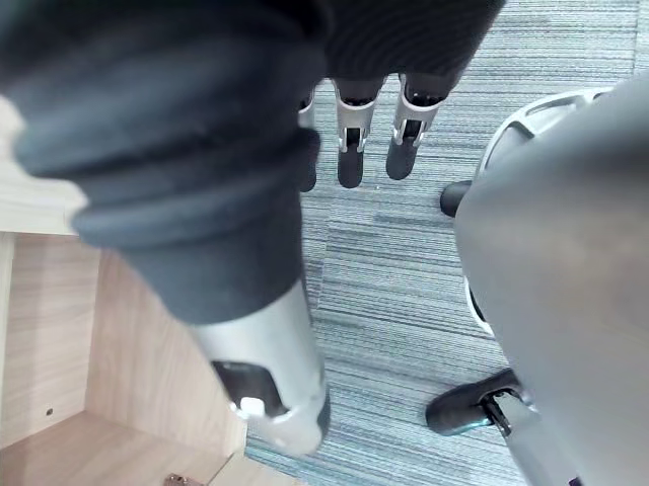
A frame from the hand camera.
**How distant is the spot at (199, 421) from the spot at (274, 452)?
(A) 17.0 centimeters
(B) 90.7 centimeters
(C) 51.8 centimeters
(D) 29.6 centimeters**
A

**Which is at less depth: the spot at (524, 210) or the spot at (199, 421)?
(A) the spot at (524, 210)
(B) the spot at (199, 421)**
A

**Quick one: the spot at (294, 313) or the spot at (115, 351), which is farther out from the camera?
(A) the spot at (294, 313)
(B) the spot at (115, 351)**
B

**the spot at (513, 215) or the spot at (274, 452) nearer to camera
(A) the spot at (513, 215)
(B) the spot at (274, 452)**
A

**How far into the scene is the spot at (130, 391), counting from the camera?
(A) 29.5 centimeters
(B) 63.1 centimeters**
B

